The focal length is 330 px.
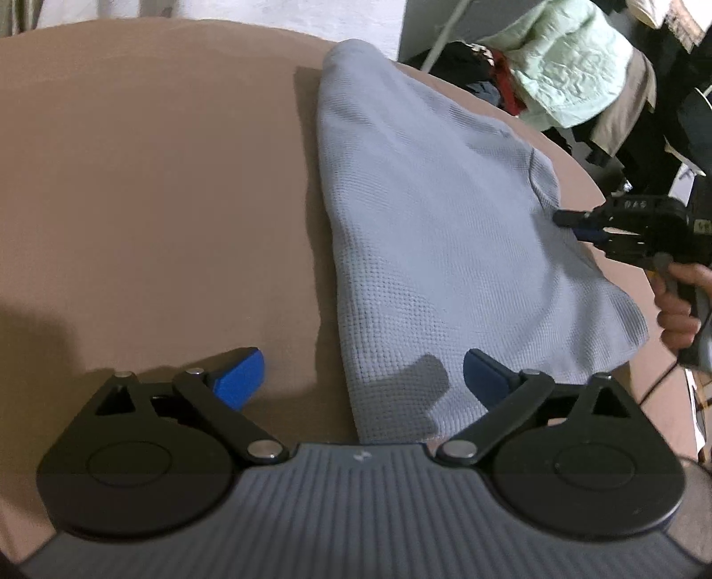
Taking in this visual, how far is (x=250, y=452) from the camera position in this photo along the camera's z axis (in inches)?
2.40

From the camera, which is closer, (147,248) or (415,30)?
(147,248)

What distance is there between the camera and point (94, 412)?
6.6cm

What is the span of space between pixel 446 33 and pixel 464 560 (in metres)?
1.01

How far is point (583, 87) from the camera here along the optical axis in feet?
2.20

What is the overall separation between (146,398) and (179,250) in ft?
0.33

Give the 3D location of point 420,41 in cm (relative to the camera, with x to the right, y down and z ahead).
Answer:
(16.3, -71.6, 73.5)

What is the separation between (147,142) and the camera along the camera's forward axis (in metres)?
0.18

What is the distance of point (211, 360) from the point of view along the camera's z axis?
0.456 ft

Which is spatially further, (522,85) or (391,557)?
(522,85)

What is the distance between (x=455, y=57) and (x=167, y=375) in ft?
3.35

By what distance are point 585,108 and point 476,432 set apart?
43.15 inches

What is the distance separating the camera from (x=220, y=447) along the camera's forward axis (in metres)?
0.06

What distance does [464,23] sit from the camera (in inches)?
25.63

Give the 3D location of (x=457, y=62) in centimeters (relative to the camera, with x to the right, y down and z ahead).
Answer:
(27.5, -67.1, 76.7)

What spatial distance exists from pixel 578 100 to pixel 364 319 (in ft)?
3.40

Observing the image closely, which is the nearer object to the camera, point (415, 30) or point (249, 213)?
point (249, 213)

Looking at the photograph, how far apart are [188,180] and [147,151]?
0.149ft

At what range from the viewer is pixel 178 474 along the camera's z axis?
0.05m

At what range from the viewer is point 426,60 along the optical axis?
765 millimetres

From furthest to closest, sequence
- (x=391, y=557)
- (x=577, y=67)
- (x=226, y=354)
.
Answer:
(x=577, y=67) > (x=226, y=354) > (x=391, y=557)

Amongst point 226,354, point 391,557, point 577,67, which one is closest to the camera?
point 391,557

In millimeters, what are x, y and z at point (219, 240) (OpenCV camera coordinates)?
(-78, -29, 167)
